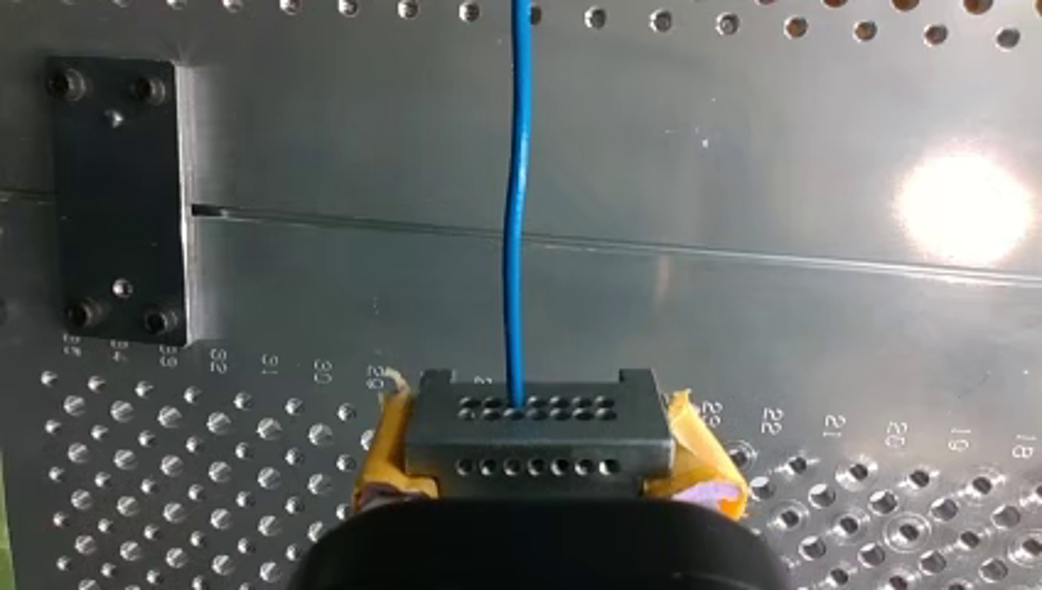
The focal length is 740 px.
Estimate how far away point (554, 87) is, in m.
0.24
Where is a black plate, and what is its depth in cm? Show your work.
Location: (121, 205)
Edge pixels: (110, 58), (131, 340)
Size in the image = sqrt((131 - 110)**2 + (340 - 58)**2) = 283 px
True size ~ 9.9 cm
Distance from the camera = focal length * true size / size in the image = 740 * 9.9 / 283 = 25.9 cm
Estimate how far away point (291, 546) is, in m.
0.29
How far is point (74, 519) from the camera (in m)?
0.30
